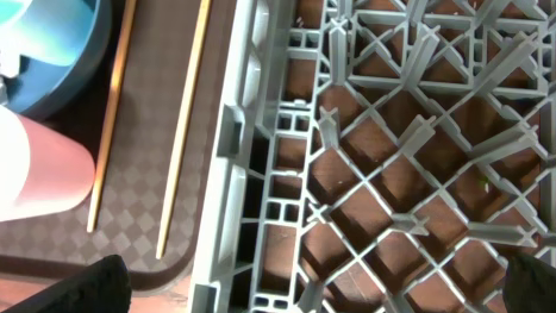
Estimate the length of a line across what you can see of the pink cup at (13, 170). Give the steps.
Actual size ~ 6.5 cm
Edge pixels: (13, 112), (13, 218)
Size in pixels = 218 - 112 = 106 px
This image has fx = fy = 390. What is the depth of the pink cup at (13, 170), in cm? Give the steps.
Distance = focal length * actual size / size in pixels = 390 * 6.5 / 106 = 23.9 cm
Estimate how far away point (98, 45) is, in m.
0.287
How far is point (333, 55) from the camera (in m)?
0.255
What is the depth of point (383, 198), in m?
0.290
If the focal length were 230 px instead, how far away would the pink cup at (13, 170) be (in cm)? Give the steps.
Distance = focal length * actual size / size in pixels = 230 * 6.5 / 106 = 14.1 cm
